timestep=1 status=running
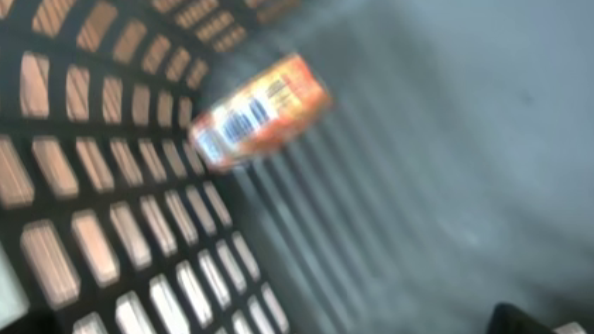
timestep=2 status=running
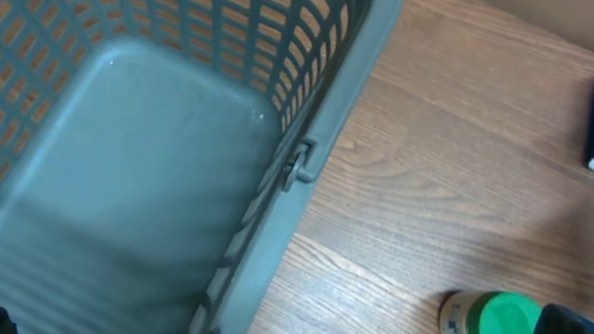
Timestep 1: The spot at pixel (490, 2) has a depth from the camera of 27 centimeters.
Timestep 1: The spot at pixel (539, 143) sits 27 centimeters from the camera.
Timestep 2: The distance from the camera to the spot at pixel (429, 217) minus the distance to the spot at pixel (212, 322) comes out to 32 centimeters.
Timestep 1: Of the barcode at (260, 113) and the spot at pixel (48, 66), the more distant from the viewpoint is the barcode at (260, 113).
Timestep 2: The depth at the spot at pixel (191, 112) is 50 centimeters.
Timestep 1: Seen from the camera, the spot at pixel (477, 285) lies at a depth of 27 centimeters.
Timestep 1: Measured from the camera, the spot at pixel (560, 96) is 26 centimeters away.
